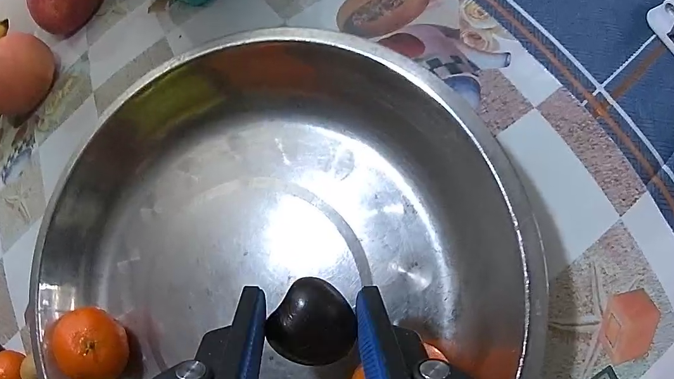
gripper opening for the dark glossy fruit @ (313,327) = 2.6 cm
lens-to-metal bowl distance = 18.1 cm
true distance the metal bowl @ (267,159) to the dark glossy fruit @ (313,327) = 9.2 cm
